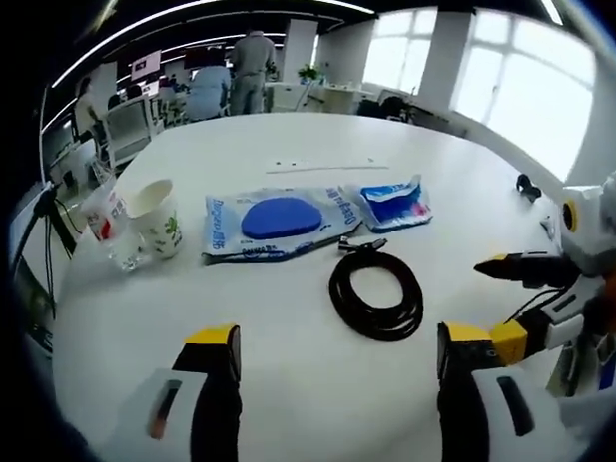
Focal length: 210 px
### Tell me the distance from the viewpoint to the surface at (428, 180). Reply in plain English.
Estimated at 0.459 meters.

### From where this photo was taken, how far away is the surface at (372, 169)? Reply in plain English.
It's 0.459 meters away.

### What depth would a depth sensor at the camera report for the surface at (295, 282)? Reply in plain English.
It's about 0.229 meters away.

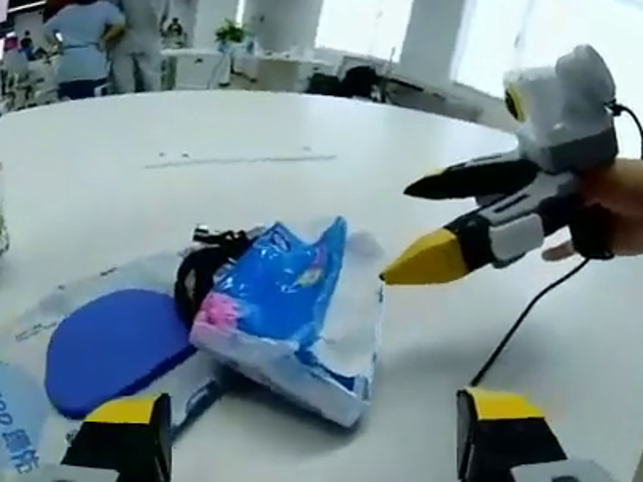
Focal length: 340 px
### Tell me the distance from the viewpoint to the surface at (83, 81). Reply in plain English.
Estimated at 1.751 meters.

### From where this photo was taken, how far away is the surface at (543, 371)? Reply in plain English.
It's 0.227 meters away.

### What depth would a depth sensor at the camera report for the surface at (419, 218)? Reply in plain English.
It's about 0.411 meters away.

